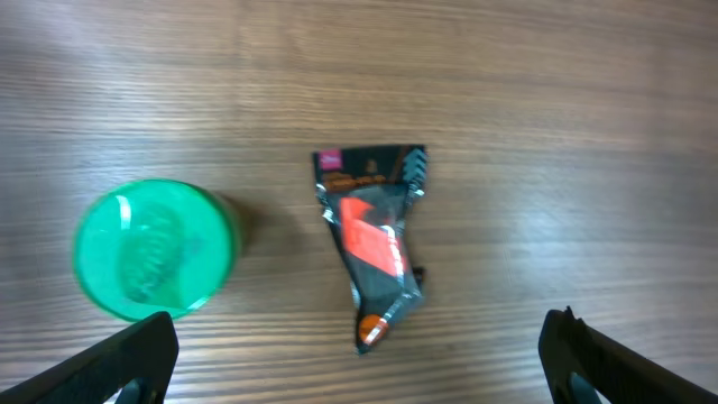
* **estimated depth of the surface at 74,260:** 15.7 cm
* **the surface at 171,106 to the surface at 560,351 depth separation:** 15.8 cm
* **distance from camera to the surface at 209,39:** 25.1 cm
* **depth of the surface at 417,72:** 28.3 cm
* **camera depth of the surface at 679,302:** 33.2 cm
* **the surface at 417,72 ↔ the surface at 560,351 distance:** 24.0 cm
